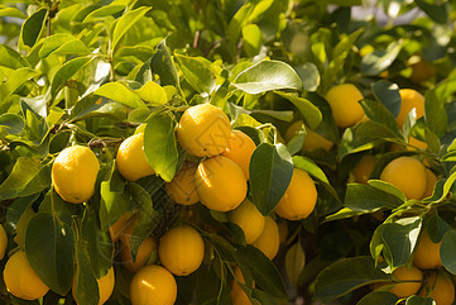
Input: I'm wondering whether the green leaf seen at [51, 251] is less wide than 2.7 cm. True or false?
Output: false
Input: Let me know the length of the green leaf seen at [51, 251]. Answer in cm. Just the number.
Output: 9.5
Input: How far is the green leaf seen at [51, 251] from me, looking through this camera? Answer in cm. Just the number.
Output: 117.8
